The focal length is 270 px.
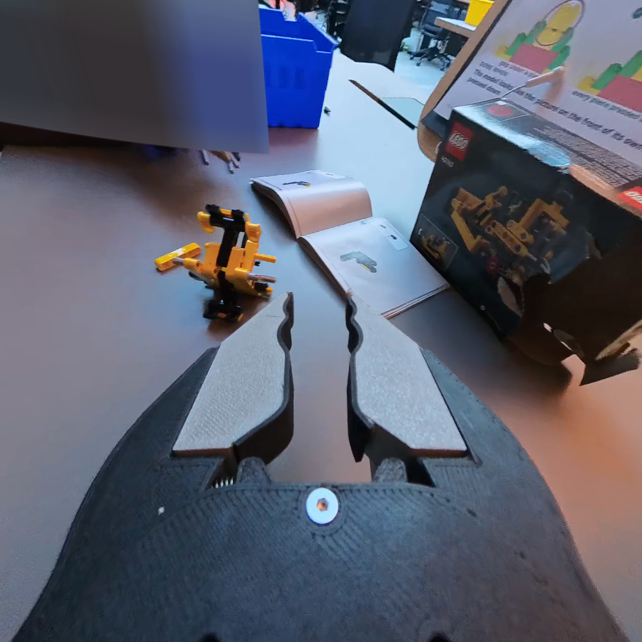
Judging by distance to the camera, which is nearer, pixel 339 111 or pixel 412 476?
pixel 412 476

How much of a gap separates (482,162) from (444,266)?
0.302 ft

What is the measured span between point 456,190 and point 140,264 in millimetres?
268

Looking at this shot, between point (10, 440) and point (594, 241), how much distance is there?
33.1 cm

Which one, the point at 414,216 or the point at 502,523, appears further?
the point at 414,216

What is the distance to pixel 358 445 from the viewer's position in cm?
7.8

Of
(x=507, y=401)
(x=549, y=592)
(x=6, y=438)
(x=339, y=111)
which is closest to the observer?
(x=549, y=592)

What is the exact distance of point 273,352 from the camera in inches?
3.66

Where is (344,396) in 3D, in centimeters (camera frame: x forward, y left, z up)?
(18.3, -1.6, -5.1)

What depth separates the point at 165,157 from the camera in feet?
1.09

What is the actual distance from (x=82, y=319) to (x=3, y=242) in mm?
118

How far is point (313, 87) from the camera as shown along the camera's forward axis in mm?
390

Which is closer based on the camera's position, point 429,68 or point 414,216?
point 414,216

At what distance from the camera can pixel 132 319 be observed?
7.76 inches

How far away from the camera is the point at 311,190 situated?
284mm

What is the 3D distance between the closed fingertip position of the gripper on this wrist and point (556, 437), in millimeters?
189

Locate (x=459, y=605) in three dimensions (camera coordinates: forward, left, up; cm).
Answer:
(3.9, -2.0, -4.1)

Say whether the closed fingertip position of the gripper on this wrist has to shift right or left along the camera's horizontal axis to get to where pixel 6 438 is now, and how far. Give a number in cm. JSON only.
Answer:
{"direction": "left", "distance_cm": 16.9}

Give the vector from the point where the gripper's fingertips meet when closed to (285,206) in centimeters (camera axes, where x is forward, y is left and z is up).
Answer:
(11.5, 3.5, 10.0)

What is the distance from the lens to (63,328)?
0.611ft

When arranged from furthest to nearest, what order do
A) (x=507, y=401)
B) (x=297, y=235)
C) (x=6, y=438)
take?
1. (x=297, y=235)
2. (x=507, y=401)
3. (x=6, y=438)

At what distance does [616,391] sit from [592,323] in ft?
0.32

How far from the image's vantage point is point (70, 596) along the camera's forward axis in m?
0.04

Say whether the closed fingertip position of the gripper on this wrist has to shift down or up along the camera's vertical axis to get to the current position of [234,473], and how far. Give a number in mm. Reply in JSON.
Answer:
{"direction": "down", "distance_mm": 51}

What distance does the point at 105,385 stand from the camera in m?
0.17

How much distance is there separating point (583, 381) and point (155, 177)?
44.8 centimetres

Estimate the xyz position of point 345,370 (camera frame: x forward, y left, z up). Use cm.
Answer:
(19.4, -1.8, -3.6)
